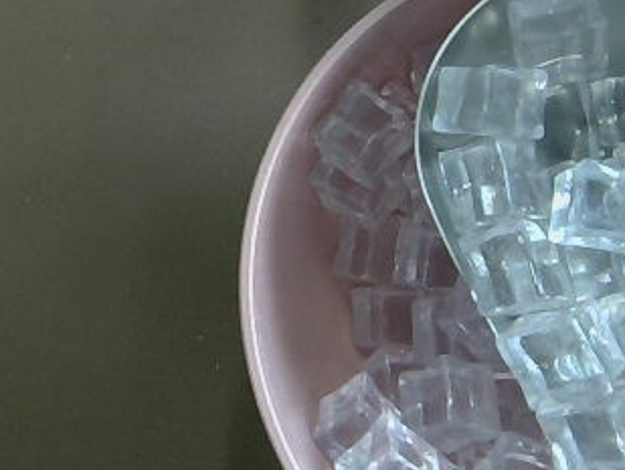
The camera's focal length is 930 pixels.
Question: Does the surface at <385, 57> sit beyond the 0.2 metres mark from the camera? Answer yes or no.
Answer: Yes.

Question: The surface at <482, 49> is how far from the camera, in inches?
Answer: 10.4 inches.

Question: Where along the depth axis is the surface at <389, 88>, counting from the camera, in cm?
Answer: 28.8 centimetres.

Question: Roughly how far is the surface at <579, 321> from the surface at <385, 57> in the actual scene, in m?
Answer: 0.091 metres.

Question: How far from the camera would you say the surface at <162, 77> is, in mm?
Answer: 352 millimetres.

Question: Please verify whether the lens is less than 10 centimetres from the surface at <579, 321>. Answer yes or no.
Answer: No.

